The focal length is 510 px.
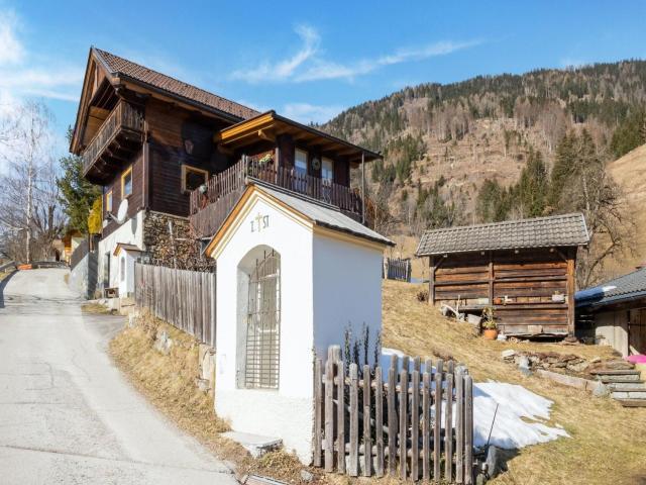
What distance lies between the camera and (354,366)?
6602mm

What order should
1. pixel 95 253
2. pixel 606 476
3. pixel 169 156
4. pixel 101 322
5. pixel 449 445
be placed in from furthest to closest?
pixel 95 253 → pixel 169 156 → pixel 101 322 → pixel 606 476 → pixel 449 445

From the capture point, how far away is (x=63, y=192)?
35875 millimetres

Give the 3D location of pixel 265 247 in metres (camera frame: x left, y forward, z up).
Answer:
(0.92, 8.16, -0.07)

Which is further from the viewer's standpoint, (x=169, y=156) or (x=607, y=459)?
(x=169, y=156)

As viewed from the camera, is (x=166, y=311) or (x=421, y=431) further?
(x=166, y=311)

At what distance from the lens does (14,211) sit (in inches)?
1705

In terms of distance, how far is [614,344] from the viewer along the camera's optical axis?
58.4ft

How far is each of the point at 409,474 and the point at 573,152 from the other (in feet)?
143

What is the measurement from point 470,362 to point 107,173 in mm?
19315

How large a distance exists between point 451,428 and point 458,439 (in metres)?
0.15

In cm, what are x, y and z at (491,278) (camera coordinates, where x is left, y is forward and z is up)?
(-630, 1897, -134)

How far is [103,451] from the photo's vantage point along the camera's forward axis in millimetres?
7082

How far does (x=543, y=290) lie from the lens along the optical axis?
18.1m

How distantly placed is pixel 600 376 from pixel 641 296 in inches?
152

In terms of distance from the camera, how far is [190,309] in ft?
36.0

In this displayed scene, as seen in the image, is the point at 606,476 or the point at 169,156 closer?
the point at 606,476

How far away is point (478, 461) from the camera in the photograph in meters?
6.67

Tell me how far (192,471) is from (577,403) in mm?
9043

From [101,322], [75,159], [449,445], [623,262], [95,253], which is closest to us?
[449,445]

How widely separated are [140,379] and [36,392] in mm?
1898

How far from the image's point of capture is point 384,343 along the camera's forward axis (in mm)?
12773

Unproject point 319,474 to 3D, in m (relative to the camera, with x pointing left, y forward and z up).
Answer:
(0.05, 6.59, -3.02)
